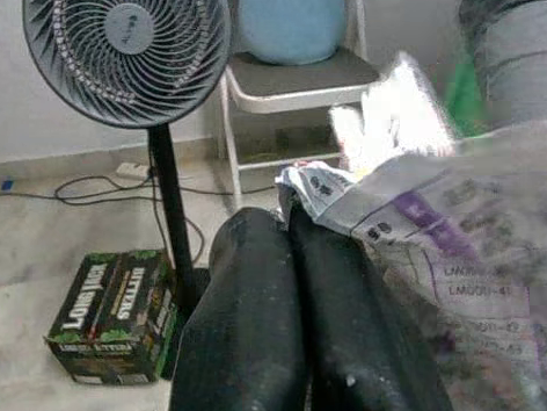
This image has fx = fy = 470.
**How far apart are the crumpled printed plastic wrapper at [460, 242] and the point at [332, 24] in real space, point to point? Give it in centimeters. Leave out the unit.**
119.5

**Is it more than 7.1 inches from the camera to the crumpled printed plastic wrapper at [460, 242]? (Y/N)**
N

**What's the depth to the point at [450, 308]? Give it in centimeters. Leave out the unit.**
9.5

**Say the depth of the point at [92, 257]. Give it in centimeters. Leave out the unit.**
98.9

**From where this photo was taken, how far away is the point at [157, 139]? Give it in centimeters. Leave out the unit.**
76.0

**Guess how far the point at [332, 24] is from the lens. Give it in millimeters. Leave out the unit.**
1183

